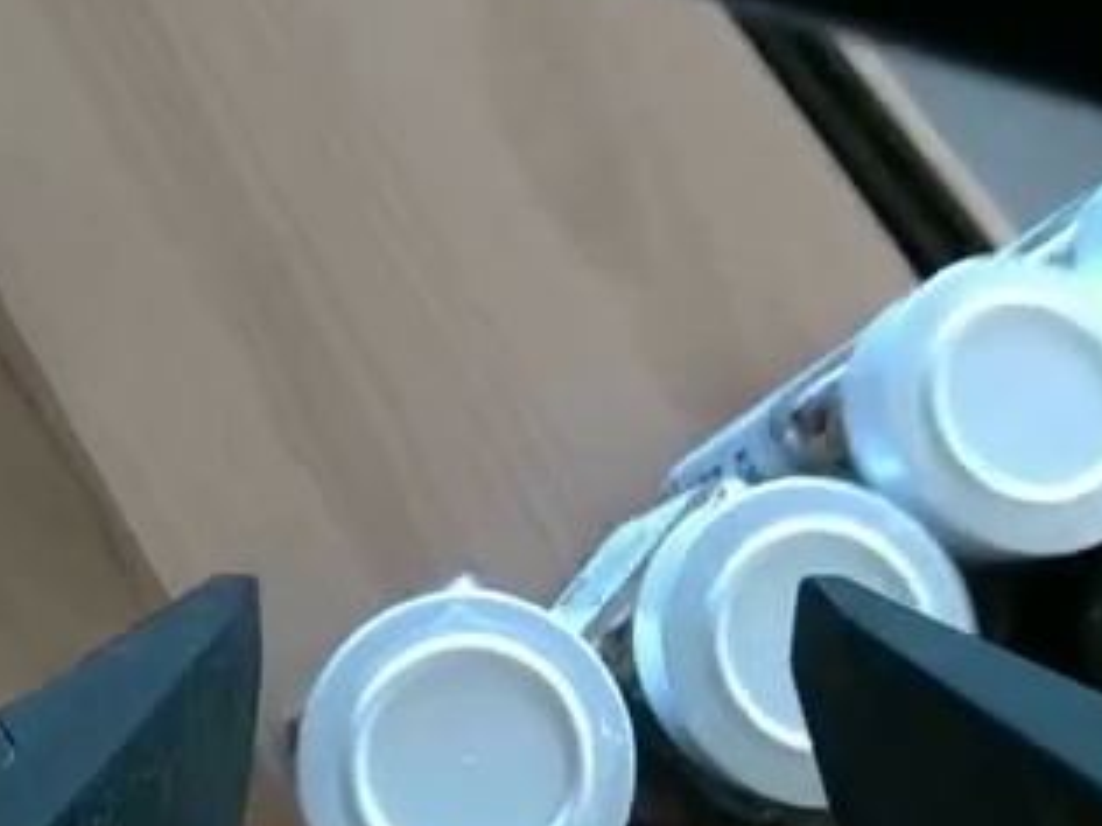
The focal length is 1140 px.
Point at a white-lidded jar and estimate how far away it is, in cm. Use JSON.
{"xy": [1009, 400], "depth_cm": 16.2}
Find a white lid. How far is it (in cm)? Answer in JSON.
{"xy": [463, 733], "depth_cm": 14.7}
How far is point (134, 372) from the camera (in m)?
0.27
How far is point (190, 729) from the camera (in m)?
0.08
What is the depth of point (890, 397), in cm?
16.6
